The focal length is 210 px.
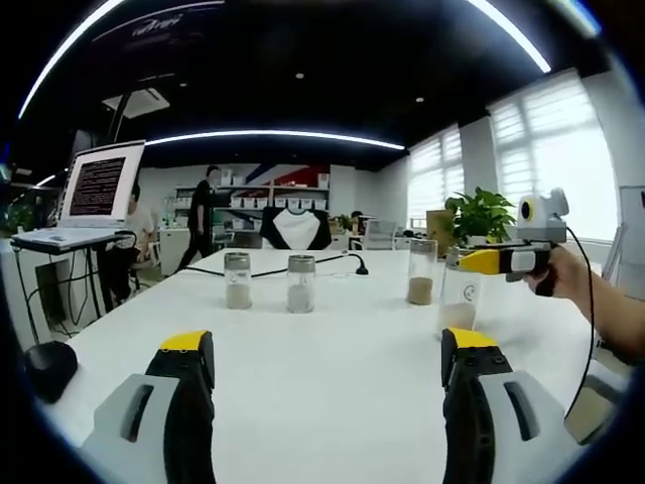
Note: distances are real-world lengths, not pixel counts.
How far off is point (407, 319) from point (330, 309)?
0.130m

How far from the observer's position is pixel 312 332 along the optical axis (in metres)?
0.262

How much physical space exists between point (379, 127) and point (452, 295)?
382.8cm

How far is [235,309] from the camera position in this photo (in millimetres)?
309

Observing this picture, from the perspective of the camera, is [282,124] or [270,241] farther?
[282,124]

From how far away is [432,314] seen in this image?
314mm

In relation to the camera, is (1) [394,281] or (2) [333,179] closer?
(1) [394,281]

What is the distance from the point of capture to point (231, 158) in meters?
4.565

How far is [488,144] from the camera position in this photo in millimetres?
1995

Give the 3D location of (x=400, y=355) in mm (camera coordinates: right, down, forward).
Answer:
(80, 130, 204)

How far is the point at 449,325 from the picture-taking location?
0.204 meters

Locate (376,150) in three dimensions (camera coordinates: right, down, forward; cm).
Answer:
(109.5, -210.5, 461.1)

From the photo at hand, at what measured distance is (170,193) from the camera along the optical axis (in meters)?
4.297

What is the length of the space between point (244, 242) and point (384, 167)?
390.1 cm

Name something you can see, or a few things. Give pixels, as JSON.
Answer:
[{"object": "black cable", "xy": [362, 269]}, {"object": "laptop", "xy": [99, 192]}]

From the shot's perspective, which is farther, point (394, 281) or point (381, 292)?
point (394, 281)

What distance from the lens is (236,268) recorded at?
306 millimetres

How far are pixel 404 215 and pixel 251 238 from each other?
3.304 m
